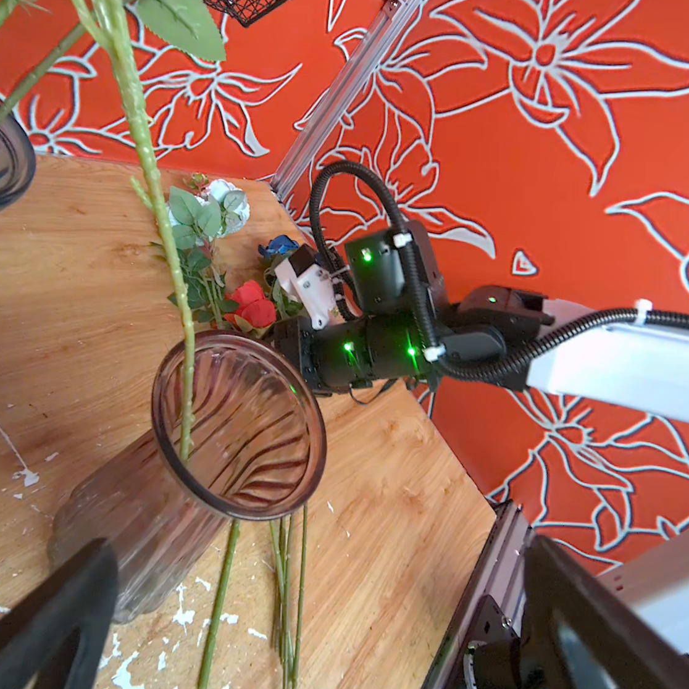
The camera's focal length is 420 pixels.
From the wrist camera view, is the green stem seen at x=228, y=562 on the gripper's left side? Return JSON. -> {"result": true}
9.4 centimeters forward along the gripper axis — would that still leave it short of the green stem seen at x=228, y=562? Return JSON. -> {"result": true}
